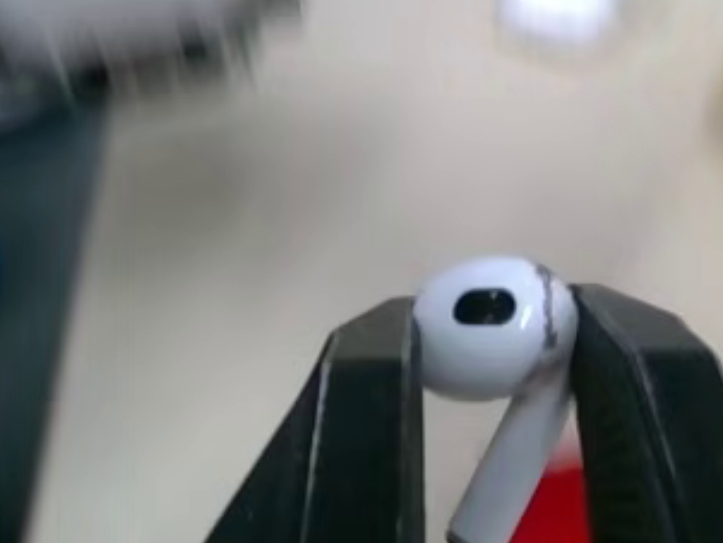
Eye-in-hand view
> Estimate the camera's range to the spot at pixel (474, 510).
108 mm
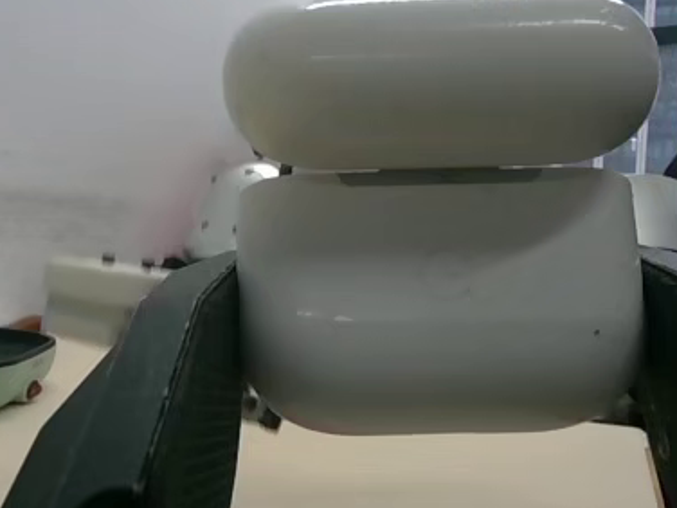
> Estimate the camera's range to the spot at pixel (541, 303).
83 mm
